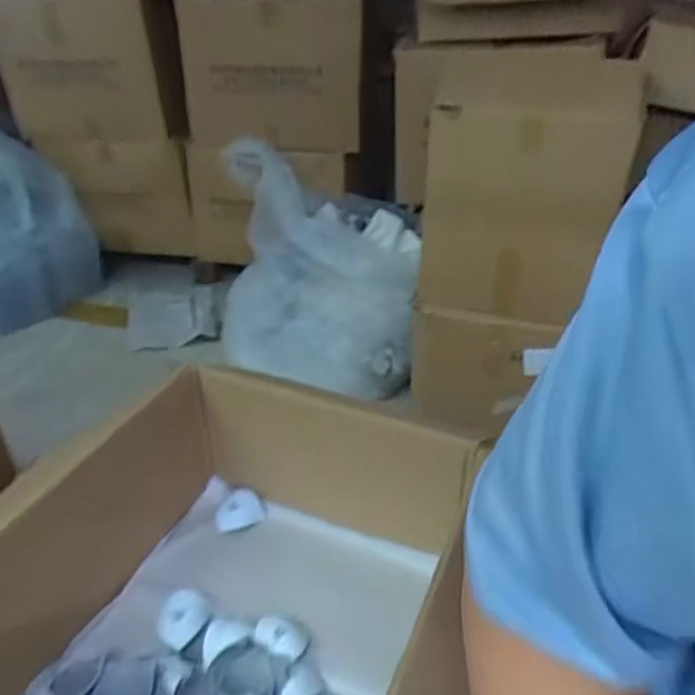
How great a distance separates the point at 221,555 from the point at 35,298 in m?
1.75

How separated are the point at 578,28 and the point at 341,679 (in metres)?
1.37

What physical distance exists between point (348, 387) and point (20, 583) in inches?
36.26

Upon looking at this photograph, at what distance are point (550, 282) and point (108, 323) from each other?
1405 mm

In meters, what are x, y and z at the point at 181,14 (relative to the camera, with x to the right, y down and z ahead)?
(-0.506, -1.016, 1.948)

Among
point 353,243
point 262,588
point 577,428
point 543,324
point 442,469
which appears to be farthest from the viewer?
point 353,243

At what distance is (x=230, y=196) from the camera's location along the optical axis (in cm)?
197.5

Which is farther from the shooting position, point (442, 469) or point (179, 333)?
point (179, 333)

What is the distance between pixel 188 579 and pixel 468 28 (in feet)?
4.31

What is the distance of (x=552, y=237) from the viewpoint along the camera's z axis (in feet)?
3.97

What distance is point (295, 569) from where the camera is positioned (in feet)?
2.43

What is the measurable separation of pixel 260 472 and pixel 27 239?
5.655ft

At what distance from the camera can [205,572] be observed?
739mm

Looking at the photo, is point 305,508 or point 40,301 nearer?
point 305,508

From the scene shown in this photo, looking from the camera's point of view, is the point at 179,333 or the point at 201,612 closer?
the point at 201,612

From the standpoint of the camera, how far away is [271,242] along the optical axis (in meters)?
1.64

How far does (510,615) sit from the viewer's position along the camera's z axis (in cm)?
27.9

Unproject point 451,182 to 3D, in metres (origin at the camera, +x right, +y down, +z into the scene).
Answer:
(0.193, -0.306, 1.183)

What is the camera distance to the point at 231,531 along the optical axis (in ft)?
2.58

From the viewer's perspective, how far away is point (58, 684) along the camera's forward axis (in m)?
0.62

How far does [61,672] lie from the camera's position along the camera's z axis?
637 millimetres

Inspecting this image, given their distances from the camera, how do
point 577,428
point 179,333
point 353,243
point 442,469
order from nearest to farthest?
point 577,428 < point 442,469 < point 353,243 < point 179,333

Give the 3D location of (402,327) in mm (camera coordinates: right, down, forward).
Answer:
(134, -49, 1567)
